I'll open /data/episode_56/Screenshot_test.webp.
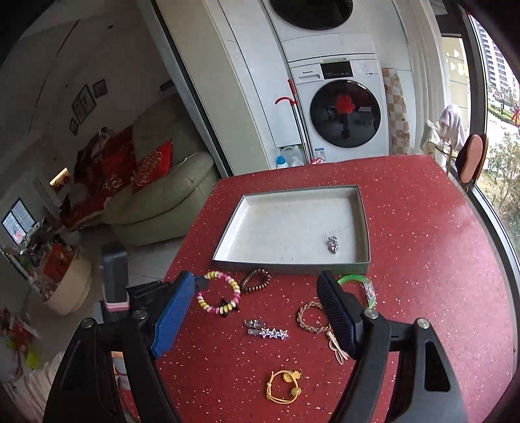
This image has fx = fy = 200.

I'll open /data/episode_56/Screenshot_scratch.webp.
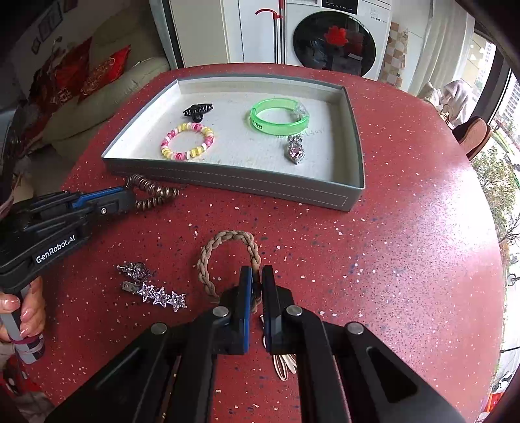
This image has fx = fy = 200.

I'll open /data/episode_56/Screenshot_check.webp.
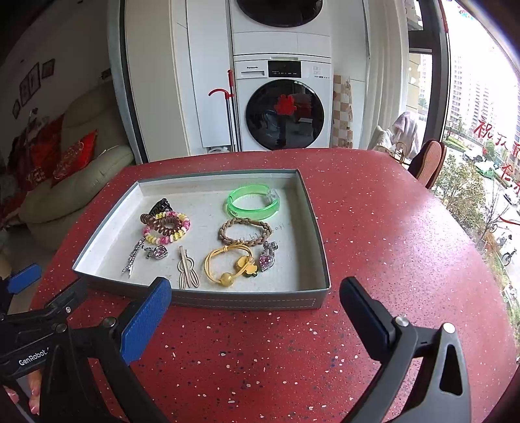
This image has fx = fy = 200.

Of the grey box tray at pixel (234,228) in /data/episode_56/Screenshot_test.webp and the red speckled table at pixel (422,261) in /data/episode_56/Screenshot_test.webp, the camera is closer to the red speckled table.
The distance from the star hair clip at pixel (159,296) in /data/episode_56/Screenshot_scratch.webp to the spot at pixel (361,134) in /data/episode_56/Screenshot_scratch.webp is 30 centimetres.
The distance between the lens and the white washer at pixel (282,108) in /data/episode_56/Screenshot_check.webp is 107 centimetres.
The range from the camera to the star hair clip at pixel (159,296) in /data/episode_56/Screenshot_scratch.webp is 14 centimetres.
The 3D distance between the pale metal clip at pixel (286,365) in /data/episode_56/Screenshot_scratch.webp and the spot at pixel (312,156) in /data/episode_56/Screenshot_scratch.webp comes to 20 centimetres.
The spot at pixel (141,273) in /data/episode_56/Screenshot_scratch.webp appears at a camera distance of 15 centimetres.
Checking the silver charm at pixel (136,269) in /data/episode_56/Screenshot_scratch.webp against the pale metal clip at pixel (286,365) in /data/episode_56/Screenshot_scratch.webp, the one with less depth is the pale metal clip.
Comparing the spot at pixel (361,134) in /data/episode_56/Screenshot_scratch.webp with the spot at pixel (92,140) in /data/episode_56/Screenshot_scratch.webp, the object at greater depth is the spot at pixel (92,140) in /data/episode_56/Screenshot_scratch.webp.
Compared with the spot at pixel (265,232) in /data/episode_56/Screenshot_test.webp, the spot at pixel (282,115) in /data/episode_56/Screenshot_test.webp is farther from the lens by 80 centimetres.
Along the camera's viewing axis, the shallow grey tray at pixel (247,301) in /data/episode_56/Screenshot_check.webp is 16 centimetres out.
